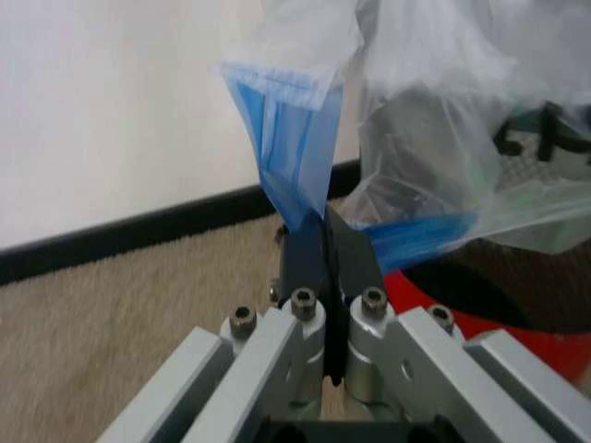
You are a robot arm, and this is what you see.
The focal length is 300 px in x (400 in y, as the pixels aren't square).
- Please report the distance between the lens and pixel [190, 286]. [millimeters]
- 449 millimeters.
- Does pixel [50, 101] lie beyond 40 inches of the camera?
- no
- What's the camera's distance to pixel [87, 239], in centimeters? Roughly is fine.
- Around 49 centimeters.
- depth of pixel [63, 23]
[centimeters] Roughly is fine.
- It's about 36 centimeters away.
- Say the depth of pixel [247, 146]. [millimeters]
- Looks like 470 millimeters.
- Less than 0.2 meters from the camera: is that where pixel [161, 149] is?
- no
